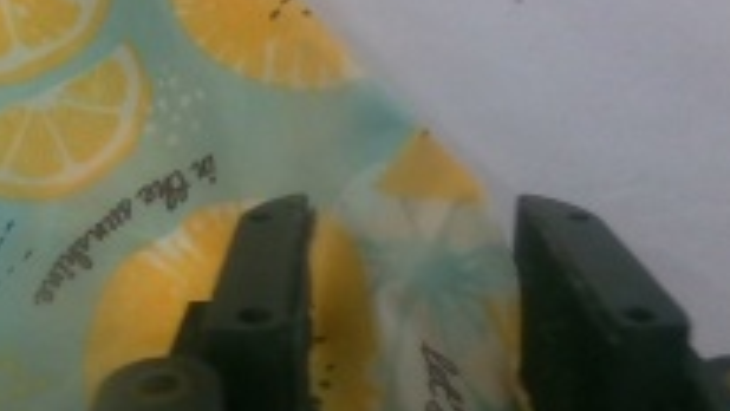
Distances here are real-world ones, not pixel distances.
Operator: how far away is pixel (692, 104) from pixel (139, 324)
Use a full sentence.
Robot: distance from pixel (139, 324) to pixel (692, 104) is roughly 0.094 m
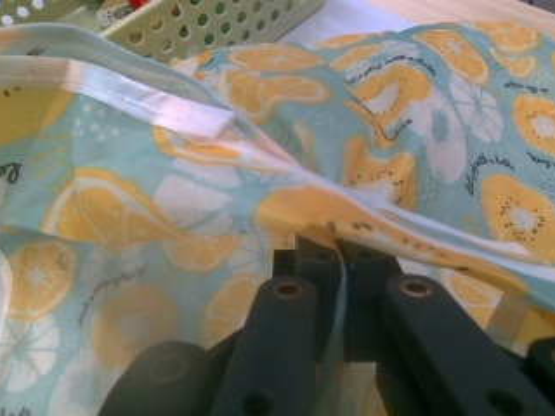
Operator: how far away is pixel (169, 99) from pixel (261, 25)
Use a full sentence.
Robot: distance from pixel (261, 25) to pixel (169, 99) is roughly 0.186 m
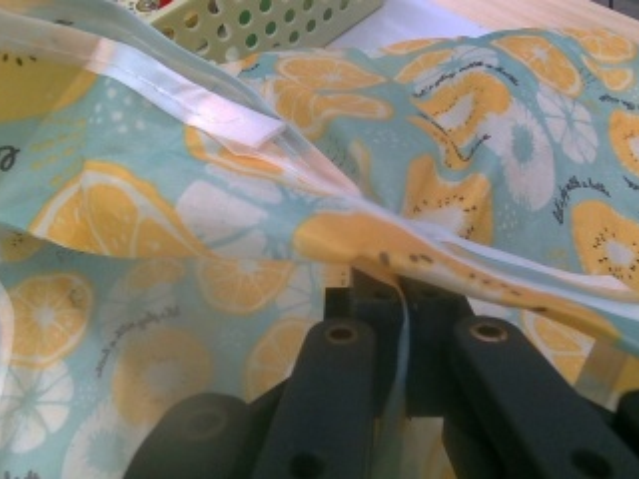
Operator: how far away is pixel (388, 316) from pixel (524, 170)
Use a full sentence.
Robot: distance from pixel (524, 170) to pixel (388, 316) is roughly 0.154 m
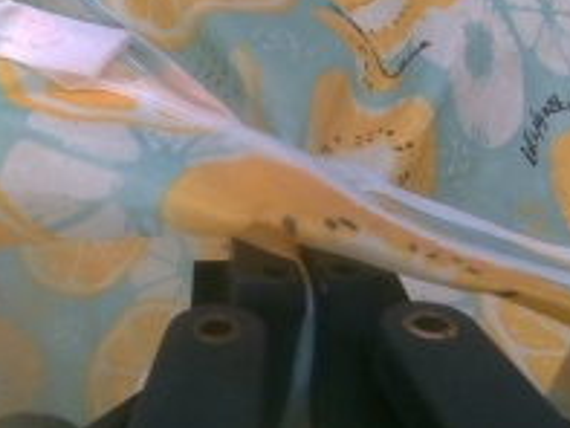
Operator: how far away is pixel (548, 287) from pixel (548, 172)
Use a full sentence.
Robot: distance from pixel (548, 172) to pixel (548, 287) is roughly 0.138 m
